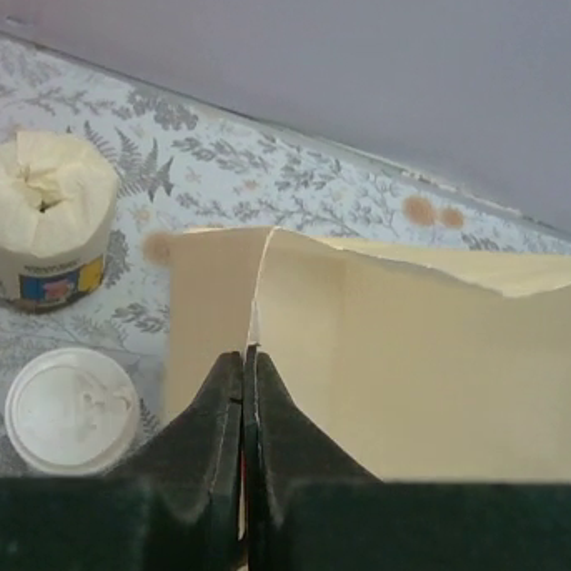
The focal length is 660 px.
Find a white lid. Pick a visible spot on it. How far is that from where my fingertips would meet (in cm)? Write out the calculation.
Where the fingertips would meet: at (244, 369), depth ≈ 14.9 cm
White lid: at (74, 398), depth ≈ 44.0 cm
Forward = object depth - fingertip depth = 44.0 - 14.9 = 29.1 cm
Right of the fingertips ≈ -11.7 cm
Down from the fingertips ≈ 5.7 cm
Total distance = √(forward² + right² + down²) = √(29.1² + (-11.7)² + 5.7²) = 31.9 cm
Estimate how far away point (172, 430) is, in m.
0.097
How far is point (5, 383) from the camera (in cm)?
54.9
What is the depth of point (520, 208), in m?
0.765
